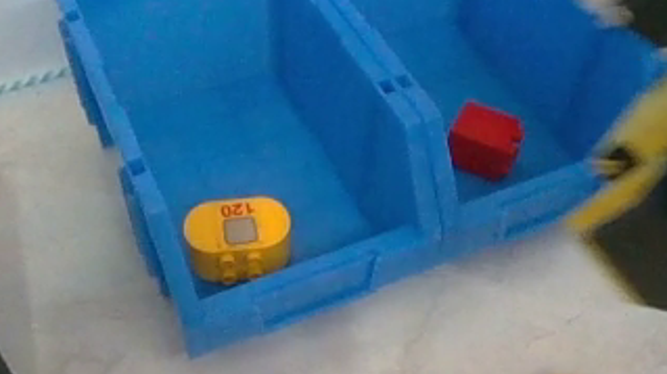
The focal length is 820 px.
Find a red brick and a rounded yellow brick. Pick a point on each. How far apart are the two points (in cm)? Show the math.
Red brick: at (484, 138), depth ≈ 52.7 cm
Rounded yellow brick: at (233, 237), depth ≈ 48.1 cm
Gap across the image ≈ 17.0 cm
Depth gap = 52.7 - 48.1 = 4.6 cm
Straight-line distance = √(gap across the image² + depth gap²) = √(17.0² + 4.6²) = 17.6 cm
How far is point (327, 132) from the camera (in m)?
0.543
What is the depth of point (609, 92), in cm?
49.4
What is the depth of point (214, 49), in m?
0.584
